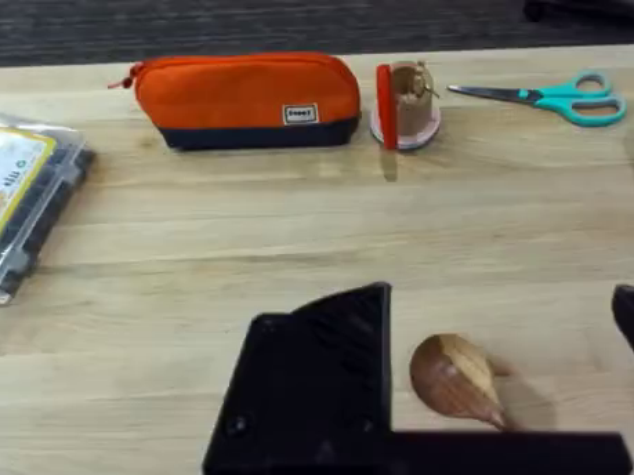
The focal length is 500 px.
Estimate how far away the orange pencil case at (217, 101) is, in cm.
52.0
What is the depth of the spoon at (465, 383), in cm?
45.2
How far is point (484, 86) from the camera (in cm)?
61.4
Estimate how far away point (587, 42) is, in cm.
179.9
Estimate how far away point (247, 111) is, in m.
0.529
